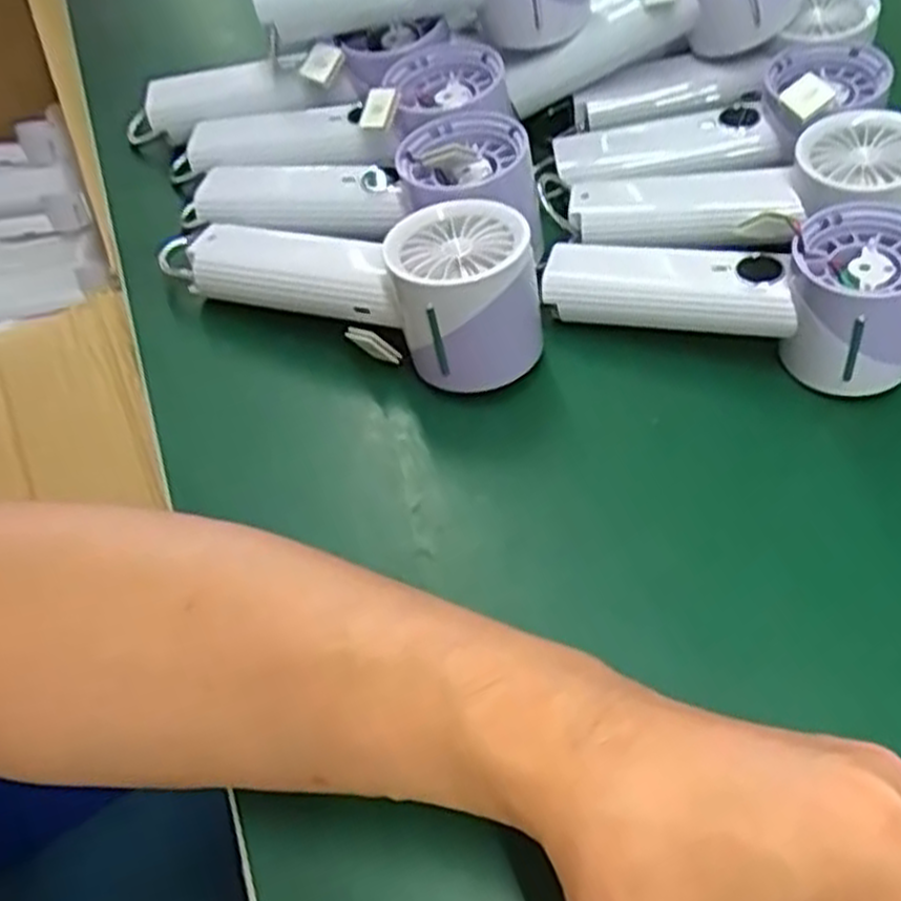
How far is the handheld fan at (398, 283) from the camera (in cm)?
38.2
